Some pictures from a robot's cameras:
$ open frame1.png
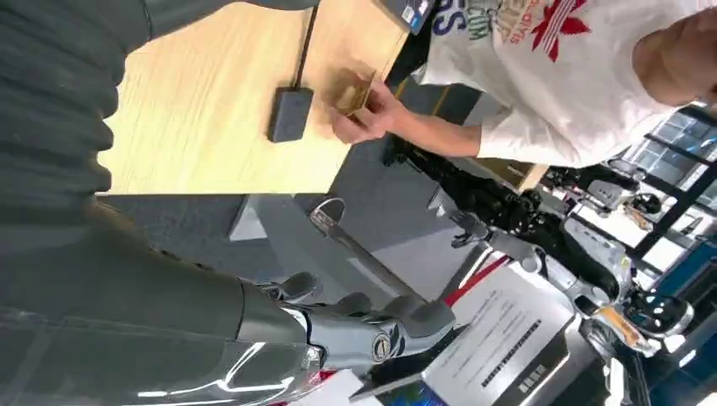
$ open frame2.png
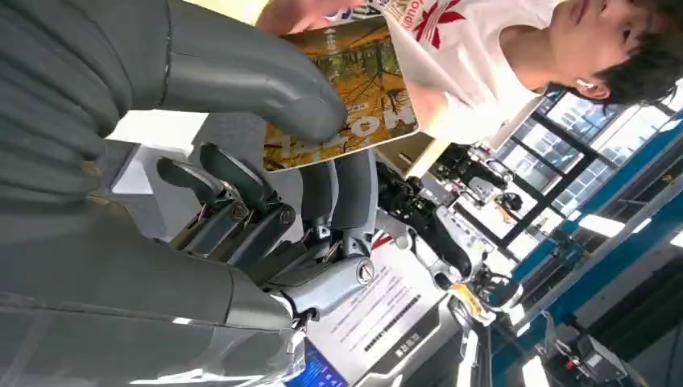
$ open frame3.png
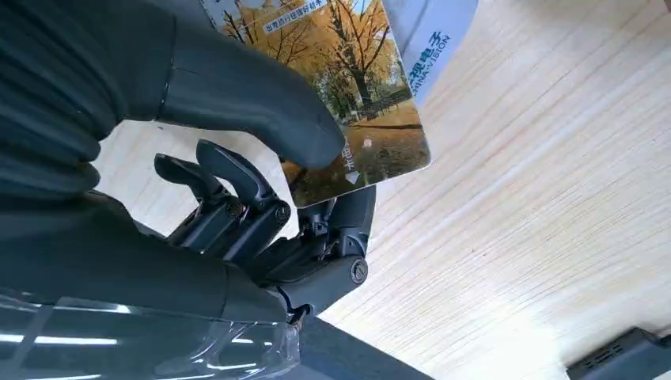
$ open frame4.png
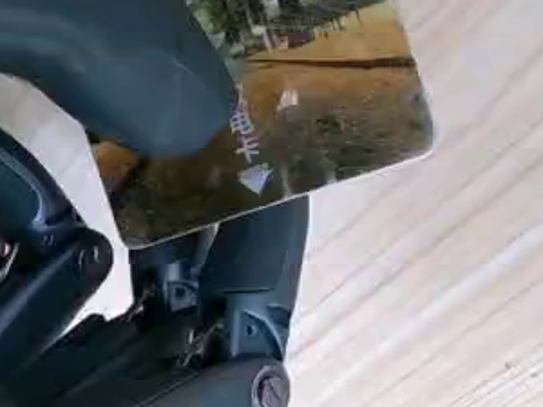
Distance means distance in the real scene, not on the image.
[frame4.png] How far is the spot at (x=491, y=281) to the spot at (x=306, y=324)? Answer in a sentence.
Measured in 3D, the distance from the spot at (x=491, y=281) to the spot at (x=306, y=324) is 44 millimeters.
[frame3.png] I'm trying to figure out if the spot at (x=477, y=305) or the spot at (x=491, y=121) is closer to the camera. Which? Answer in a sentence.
Looking at the spot at (x=477, y=305) and the spot at (x=491, y=121), the camera sits closer to the spot at (x=491, y=121).
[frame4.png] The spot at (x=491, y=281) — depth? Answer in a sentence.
The distance between the lens and the spot at (x=491, y=281) is 186 millimeters.
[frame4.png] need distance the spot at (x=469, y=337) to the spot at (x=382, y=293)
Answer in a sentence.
The direct distance between the spot at (x=469, y=337) and the spot at (x=382, y=293) works out to 27 millimeters.
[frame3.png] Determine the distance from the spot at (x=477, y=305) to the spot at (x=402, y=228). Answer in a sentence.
The spot at (x=402, y=228) lies at a distance from the spot at (x=477, y=305) of about 88 millimeters.
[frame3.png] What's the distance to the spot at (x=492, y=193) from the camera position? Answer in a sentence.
The image puts the spot at (x=492, y=193) at a depth of 173 millimeters.
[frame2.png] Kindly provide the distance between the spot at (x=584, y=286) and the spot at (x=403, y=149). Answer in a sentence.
The straight-line distance between the spot at (x=584, y=286) and the spot at (x=403, y=149) is 2469 millimeters.
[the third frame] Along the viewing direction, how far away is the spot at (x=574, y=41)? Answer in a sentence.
The z-distance from the camera to the spot at (x=574, y=41) is 131 millimeters.
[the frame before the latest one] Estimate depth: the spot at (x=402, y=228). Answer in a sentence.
The range from the camera to the spot at (x=402, y=228) is 187 millimeters.
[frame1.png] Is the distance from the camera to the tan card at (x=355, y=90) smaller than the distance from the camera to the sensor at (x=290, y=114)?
no
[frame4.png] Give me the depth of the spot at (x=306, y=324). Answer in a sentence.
The spot at (x=306, y=324) appears at a camera distance of 191 millimeters.
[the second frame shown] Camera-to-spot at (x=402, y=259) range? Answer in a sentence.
In camera coordinates, the spot at (x=402, y=259) has a depth of 7164 millimeters.
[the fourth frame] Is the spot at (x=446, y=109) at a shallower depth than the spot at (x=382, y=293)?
yes
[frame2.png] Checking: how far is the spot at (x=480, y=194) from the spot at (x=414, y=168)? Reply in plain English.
Straight-line distance, the spot at (x=480, y=194) to the spot at (x=414, y=168): 1724 millimeters.
